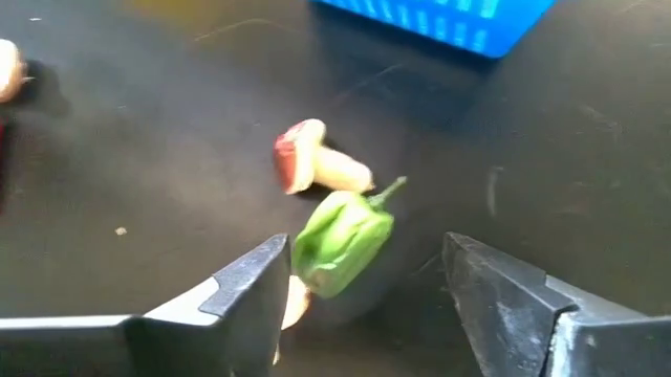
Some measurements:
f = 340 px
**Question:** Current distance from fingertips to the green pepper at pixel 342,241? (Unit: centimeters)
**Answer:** About 1.1 cm.

